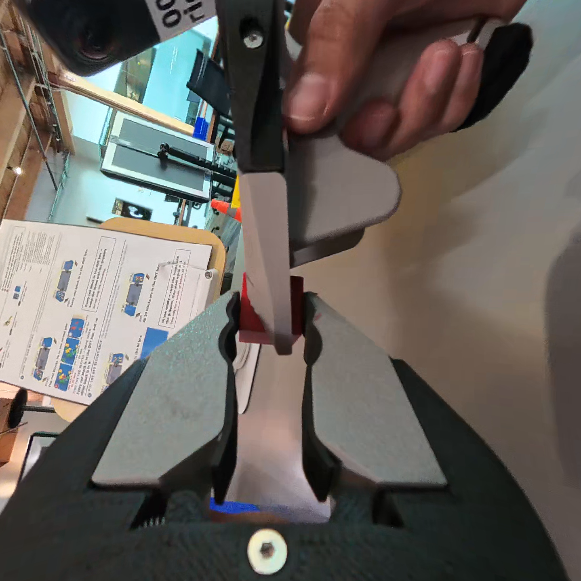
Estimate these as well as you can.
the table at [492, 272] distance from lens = 0.219 m
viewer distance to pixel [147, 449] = 0.064 m
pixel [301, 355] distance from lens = 0.416 m
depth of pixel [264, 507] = 0.395 m
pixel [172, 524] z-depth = 0.050 m
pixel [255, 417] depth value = 0.498 m
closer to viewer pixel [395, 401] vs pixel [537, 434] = pixel [395, 401]
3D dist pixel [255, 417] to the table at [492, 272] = 0.397 m
